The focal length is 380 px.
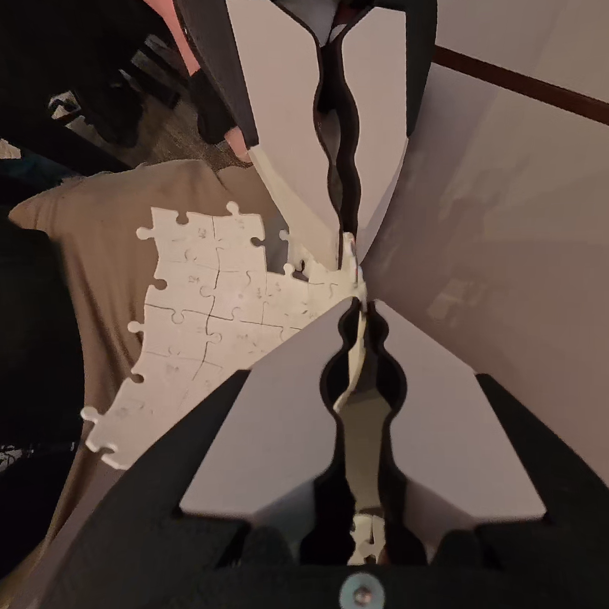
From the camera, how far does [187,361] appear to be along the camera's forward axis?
18.7 centimetres

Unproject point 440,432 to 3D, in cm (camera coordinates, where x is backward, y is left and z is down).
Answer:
(-7.3, -2.8, 2.7)

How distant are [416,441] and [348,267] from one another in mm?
96

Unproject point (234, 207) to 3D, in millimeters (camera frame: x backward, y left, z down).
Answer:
(-190, 31, -45)

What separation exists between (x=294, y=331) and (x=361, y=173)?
3.06 inches

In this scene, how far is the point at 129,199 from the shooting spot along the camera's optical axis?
1.174 ft

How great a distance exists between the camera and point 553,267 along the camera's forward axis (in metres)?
0.133

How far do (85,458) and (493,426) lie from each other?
1.179 feet

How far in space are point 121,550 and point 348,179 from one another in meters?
0.141

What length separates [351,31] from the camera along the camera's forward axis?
5.54 inches

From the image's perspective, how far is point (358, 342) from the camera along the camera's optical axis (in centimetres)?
14.0

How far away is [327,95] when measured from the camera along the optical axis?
163 mm

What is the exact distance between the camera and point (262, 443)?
0.076 metres

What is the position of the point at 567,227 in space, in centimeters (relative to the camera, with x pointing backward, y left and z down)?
(-13.3, -10.1, -2.9)

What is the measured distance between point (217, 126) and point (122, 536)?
150 millimetres

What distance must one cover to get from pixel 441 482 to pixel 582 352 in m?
0.094

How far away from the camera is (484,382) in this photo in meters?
0.086

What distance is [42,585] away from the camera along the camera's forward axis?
0.946ft
